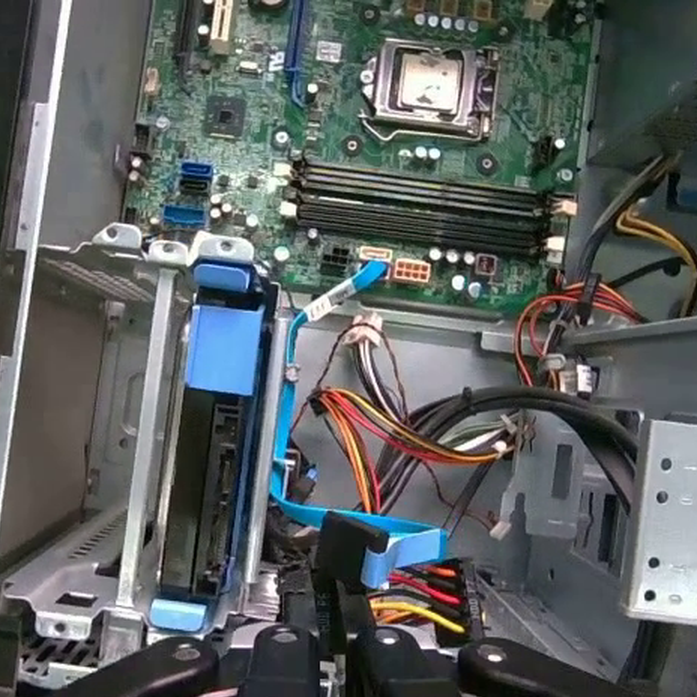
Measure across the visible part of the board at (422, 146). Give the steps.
Real size ≈ 24.0 cm
Opposite edges: (153, 146), (577, 146)
Apparent size = 577 − 153 = 424 px
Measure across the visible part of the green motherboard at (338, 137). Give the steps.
Real size ≈ 25.0 cm
Opposite edges: (139, 119), (577, 160)
Apparent size = √((577 − 139)² + (160 − 119)²) = 440 px
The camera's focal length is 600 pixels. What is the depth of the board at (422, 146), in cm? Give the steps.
Distance from the camera = focal length × real size ÷ apparent size = 600 × 24.0 ÷ 424 = 34.0 cm
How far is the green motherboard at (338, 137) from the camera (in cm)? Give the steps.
Distance from the camera = focal length × real size ÷ apparent size = 600 × 25.0 ÷ 440 = 34.1 cm
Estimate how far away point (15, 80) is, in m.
0.174
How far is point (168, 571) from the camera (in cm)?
19.2
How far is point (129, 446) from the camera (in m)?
0.348
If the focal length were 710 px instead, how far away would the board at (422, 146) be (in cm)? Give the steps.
Distance from the camera = focal length × real size ÷ apparent size = 710 × 24.0 ÷ 424 = 40.2 cm
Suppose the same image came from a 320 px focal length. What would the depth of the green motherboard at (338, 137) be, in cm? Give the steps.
Distance from the camera = focal length × real size ÷ apparent size = 320 × 25.0 ÷ 440 = 18.2 cm
